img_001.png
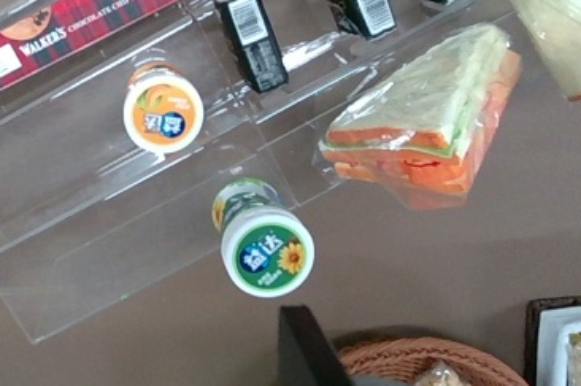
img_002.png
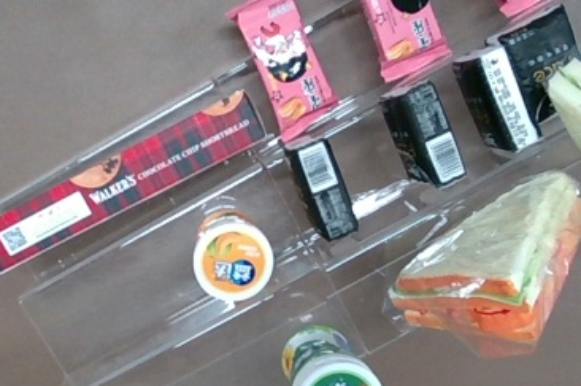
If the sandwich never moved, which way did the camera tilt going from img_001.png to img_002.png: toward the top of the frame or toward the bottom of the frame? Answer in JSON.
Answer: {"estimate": "toward the top of the frame"}
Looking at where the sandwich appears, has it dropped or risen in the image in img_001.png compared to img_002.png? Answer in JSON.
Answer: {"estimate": "risen"}
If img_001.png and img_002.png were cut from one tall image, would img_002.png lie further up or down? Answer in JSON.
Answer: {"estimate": "up"}
